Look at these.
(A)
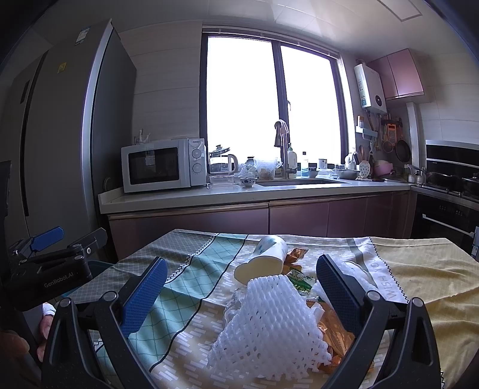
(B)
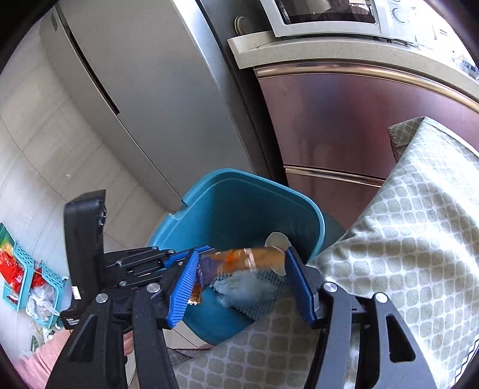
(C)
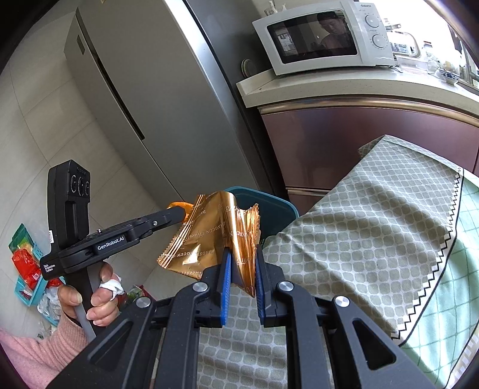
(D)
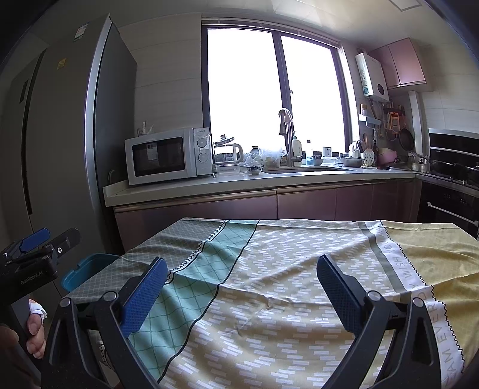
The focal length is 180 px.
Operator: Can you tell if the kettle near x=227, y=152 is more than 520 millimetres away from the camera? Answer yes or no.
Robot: Yes.
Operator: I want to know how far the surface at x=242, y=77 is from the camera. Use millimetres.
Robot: 1243 millimetres.
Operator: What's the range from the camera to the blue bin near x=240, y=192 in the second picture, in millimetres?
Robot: 276 millimetres.
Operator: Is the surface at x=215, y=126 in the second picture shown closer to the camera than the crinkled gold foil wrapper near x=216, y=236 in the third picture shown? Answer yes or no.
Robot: No.
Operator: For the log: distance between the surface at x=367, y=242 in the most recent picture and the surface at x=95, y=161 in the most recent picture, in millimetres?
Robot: 952 millimetres.
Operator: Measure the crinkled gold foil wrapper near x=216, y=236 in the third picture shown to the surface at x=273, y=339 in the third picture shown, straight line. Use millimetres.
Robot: 100 millimetres.
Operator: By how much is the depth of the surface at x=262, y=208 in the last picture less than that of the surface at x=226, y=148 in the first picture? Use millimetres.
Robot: 392 millimetres.
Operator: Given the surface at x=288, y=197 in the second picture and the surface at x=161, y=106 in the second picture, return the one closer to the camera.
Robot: The surface at x=288, y=197 in the second picture.
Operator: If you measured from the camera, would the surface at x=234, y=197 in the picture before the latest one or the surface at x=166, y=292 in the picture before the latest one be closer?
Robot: The surface at x=234, y=197 in the picture before the latest one.
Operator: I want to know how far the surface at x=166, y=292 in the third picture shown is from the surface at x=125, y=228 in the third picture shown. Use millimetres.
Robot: 1217 millimetres.
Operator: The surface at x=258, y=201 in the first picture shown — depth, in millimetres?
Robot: 789 millimetres.
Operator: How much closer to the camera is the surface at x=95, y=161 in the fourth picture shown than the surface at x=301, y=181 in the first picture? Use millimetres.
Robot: 721 millimetres.
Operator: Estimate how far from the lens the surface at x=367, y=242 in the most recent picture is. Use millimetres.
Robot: 320 millimetres.
